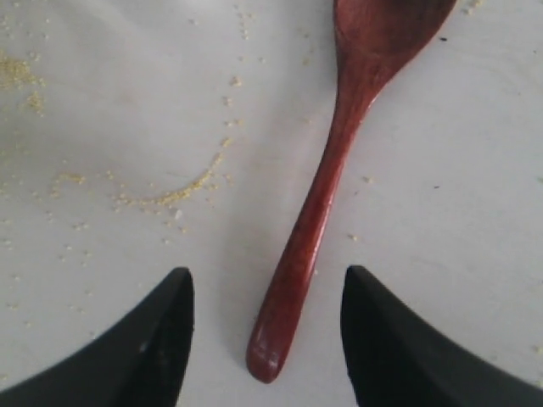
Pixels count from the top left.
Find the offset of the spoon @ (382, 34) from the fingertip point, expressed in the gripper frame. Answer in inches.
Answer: 1.6 inches right, 2.8 inches up, 2.3 inches forward
